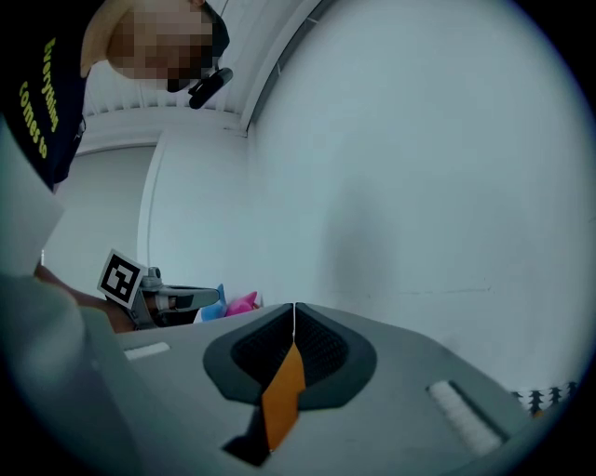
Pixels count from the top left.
Question: Give the depth of the point at x=270, y=125 relative to the camera. Give it in inches.
Answer: about 39.5 inches

Question: What is the distance between the camera and the point at x=396, y=262, in inches?
Answer: about 13.0 inches

Question: Need the camera-distance difference: the point at x=235, y=167 minus the point at x=393, y=199. Give it in inches.
Answer: about 37.3 inches

Question: Estimate the distance from the camera to the point at x=378, y=310. Give it in inches.
Answer: about 14.5 inches

Question: Report the depth value at the point at x=216, y=201. Give it in inches.
Answer: about 44.9 inches

